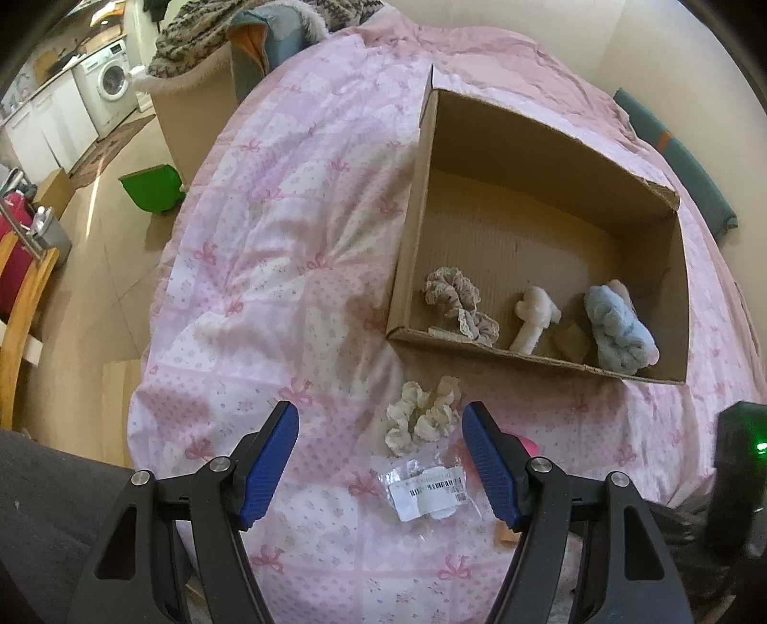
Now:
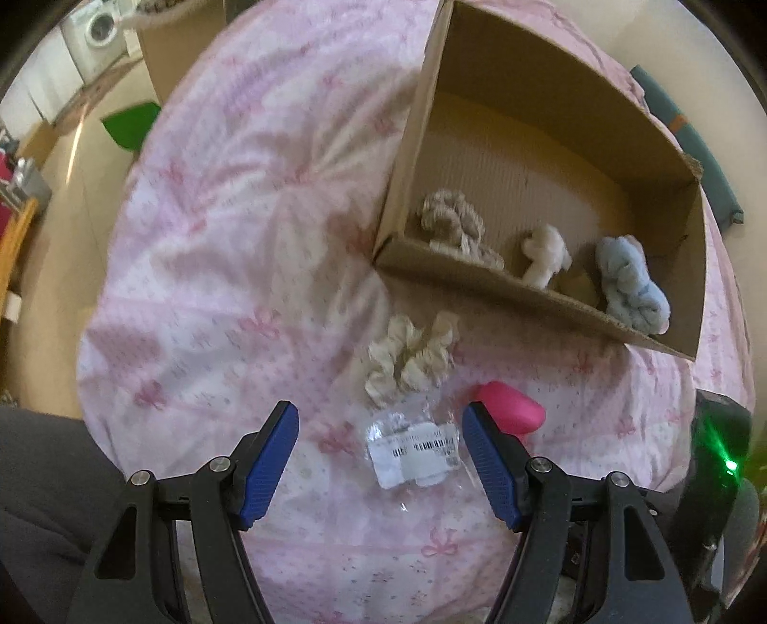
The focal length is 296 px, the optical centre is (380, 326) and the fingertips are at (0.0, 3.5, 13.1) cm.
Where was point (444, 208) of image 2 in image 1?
[444, 285]
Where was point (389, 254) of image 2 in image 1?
[399, 334]
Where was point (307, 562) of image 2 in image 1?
[338, 586]
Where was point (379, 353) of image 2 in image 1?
[395, 413]
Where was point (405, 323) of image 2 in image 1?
[415, 388]
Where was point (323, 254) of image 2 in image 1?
[345, 333]
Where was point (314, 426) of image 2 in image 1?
[344, 475]
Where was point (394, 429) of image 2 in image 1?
[410, 473]
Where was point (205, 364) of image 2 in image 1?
[249, 424]
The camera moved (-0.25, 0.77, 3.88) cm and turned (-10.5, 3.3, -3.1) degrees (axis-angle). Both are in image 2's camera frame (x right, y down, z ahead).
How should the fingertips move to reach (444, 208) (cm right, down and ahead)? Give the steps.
Match in image 1: (444, 285)
Lens distortion: too large to triangulate
Depth by eye ≈ 18.2 cm
Right of the camera ≈ 4.3 cm
Down from the camera ≈ -7.8 cm
From the fingertips = (right, down, depth) - fingertips = (4.3, -7.8, 18.2) - (0.0, 3.5, 13.1) = (4.3, -11.3, 5.1) cm
Is that point where the fingertips would close? no
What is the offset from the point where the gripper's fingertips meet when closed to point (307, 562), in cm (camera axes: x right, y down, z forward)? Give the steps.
Match in image 1: (338, 586)
Lens distortion: too large to triangulate
Depth by eye ≈ 12.3 cm
Right of the camera ≈ -4.1 cm
Down from the camera ≈ 13.2 cm
From the fingertips = (right, down, depth) - fingertips = (-4.1, 13.2, 12.3) - (0.0, 3.5, 13.1) = (-4.1, 9.7, -0.8) cm
Is that point where the fingertips would close? no
